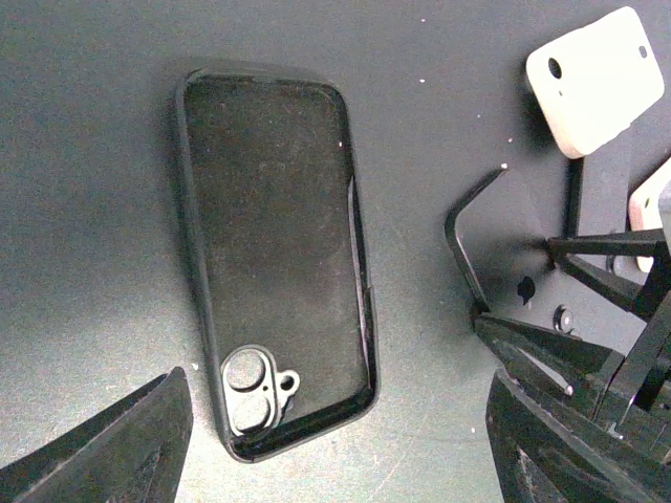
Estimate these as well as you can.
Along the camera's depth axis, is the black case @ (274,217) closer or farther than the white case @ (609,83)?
closer
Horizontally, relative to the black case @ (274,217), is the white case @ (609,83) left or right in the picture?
right
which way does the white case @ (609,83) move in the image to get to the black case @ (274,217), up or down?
down
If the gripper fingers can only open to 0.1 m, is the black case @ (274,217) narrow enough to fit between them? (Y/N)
Y
